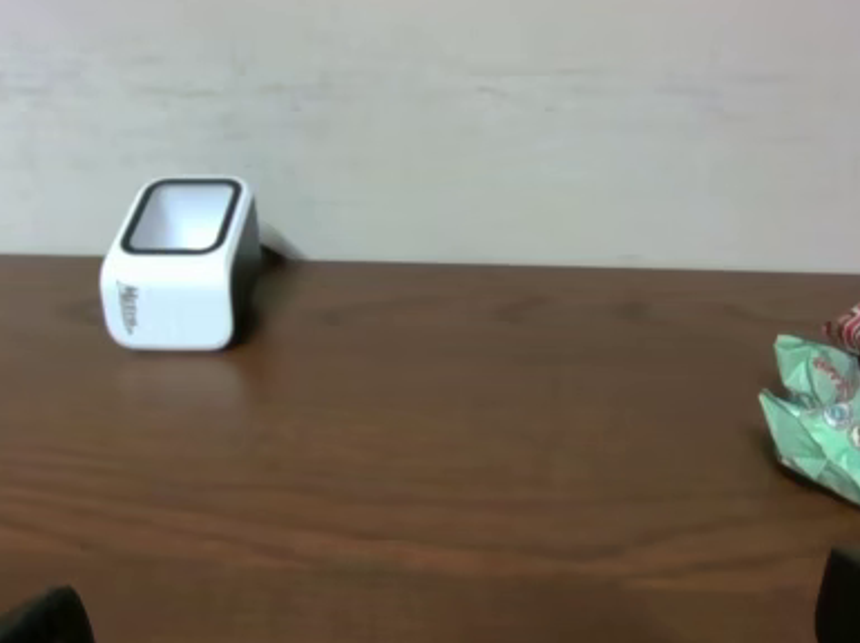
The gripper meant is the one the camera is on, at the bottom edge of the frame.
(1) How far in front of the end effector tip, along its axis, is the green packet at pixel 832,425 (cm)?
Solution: 23.7 centimeters.
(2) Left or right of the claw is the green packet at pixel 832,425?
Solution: Right.
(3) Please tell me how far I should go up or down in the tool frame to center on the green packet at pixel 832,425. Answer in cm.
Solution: Down: 10.0 centimeters.
